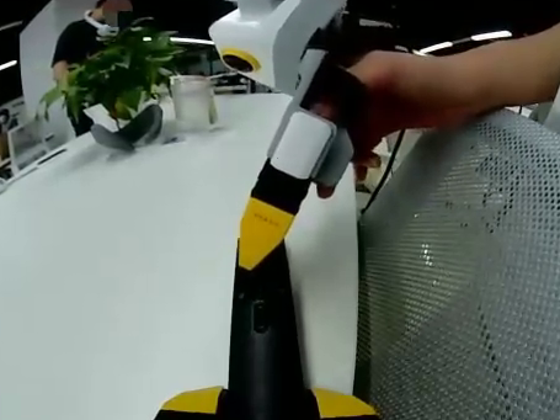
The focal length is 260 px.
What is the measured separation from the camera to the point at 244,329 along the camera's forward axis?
0.433ft

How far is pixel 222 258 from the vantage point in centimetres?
20.5

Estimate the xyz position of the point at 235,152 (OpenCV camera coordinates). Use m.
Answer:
(-0.075, -0.101, 0.439)

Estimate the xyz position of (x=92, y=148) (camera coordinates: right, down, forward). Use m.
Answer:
(-0.531, -0.207, 0.601)

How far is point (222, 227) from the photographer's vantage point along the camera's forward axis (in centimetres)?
24.4

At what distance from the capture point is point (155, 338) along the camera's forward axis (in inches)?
5.37

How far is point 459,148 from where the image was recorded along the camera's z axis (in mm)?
146

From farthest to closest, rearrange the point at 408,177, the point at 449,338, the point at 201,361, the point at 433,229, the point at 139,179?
the point at 139,179 → the point at 408,177 → the point at 433,229 → the point at 201,361 → the point at 449,338

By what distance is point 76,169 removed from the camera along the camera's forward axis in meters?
0.45

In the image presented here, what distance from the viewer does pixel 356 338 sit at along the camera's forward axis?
5.67 inches

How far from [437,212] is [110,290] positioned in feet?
0.82

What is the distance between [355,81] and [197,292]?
0.17m

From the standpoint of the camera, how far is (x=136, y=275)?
0.18 metres

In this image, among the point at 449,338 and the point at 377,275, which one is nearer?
the point at 449,338

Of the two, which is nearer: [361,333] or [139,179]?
[361,333]

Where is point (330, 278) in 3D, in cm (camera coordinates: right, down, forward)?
(3.8, 5.1, 18.8)

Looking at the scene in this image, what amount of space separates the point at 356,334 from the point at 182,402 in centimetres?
11.4

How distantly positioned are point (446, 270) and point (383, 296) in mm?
56

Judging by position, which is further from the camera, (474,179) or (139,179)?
(139,179)

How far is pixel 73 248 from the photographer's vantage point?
215mm

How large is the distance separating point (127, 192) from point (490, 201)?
1.274ft

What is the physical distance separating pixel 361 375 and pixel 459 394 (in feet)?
0.24

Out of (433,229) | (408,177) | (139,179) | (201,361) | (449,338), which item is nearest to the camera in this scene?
(449,338)
